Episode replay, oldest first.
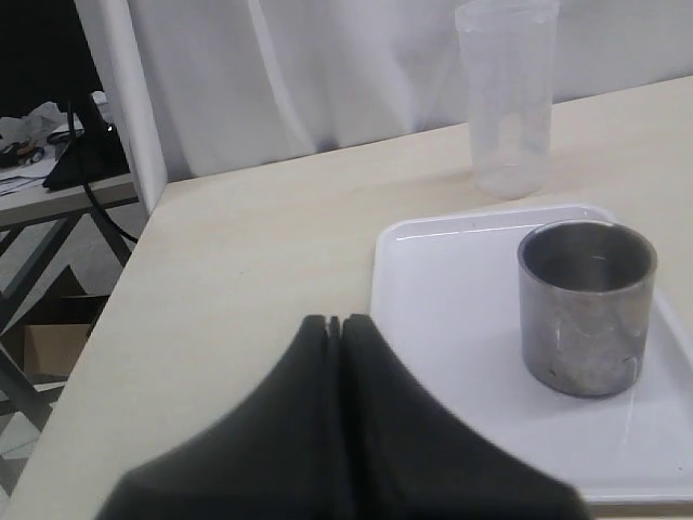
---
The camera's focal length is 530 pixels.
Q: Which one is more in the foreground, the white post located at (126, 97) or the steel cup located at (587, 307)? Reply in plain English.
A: Looking at the white post located at (126, 97) and the steel cup located at (587, 307), what sits nearer the lens is the steel cup.
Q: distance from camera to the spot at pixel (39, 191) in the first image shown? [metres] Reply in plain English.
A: The distance from the camera to the spot at pixel (39, 191) in the first image shown is 0.766 m.
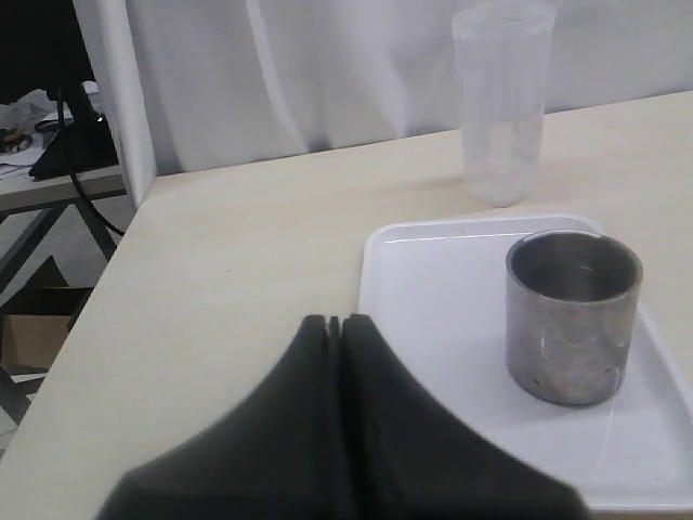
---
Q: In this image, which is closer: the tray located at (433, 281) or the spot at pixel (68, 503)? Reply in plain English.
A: The tray located at (433, 281) and the spot at pixel (68, 503) differ in depth, and the closer of them is the spot at pixel (68, 503).
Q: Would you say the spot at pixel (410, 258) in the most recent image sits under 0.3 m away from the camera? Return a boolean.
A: false
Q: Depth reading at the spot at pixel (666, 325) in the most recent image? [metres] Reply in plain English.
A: The distance between the lens and the spot at pixel (666, 325) in the most recent image is 0.354 m.
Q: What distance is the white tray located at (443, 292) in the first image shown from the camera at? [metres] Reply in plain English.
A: The photo places the white tray located at (443, 292) in the first image shown at a depth of 0.409 m.
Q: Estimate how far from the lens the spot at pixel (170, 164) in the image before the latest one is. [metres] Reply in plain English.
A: The estimated depth of the spot at pixel (170, 164) in the image before the latest one from the camera is 0.685 m.
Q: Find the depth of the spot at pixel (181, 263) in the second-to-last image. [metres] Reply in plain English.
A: The photo places the spot at pixel (181, 263) in the second-to-last image at a depth of 0.523 m.
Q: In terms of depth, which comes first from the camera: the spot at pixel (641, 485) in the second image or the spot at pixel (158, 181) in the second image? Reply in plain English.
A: Looking at the spot at pixel (641, 485) in the second image and the spot at pixel (158, 181) in the second image, the camera sits closer to the spot at pixel (641, 485) in the second image.
